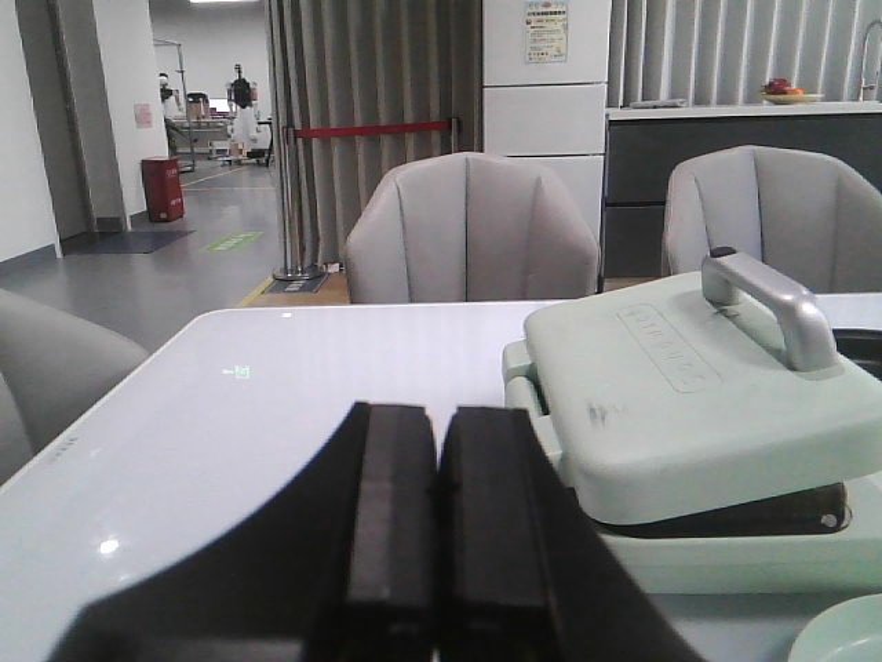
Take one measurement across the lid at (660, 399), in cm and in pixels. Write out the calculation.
Physical span ≈ 15.4 cm
Opposite edges: (555, 428), (836, 353)
Span in the image = √((836 - 555)² + (428 - 353)²) = 291 px
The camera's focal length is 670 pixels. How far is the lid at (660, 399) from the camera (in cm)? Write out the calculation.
Distance = focal length × physical span / span in the image = 670 × 15.4 / 291 = 35.5 cm
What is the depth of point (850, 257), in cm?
131.7
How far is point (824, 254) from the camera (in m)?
1.347
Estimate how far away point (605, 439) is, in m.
0.357
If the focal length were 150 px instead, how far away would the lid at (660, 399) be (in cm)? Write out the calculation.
Distance = focal length × physical span / span in the image = 150 × 15.4 / 291 = 7.9 cm
